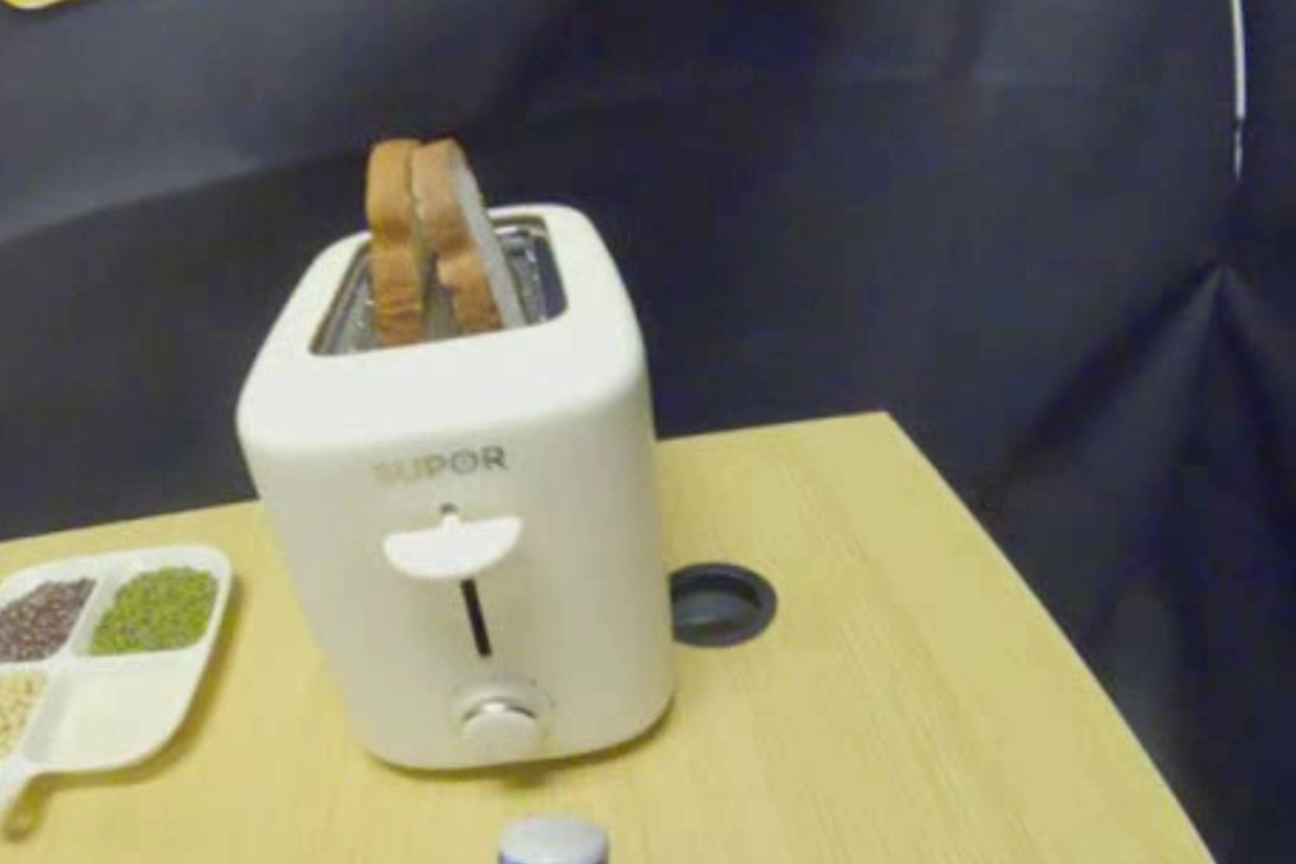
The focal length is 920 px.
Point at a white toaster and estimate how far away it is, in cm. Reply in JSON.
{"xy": [444, 453], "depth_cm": 23.2}
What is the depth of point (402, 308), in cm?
28.1
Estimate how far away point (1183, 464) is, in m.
0.647
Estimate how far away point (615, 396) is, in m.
0.236
